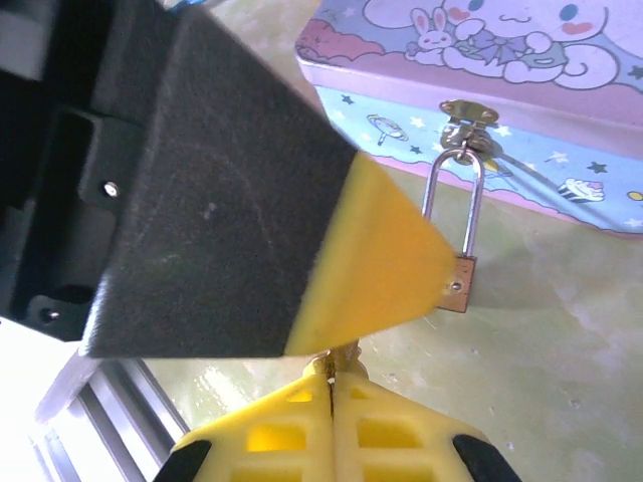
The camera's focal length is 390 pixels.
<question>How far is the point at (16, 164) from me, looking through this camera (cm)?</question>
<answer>6.2</answer>
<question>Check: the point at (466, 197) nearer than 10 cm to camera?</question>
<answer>No.</answer>
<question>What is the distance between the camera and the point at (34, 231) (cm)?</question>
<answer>6.6</answer>
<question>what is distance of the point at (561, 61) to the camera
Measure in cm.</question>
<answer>13.7</answer>
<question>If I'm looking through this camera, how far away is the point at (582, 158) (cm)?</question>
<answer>14.6</answer>
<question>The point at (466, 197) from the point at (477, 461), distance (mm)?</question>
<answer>169</answer>
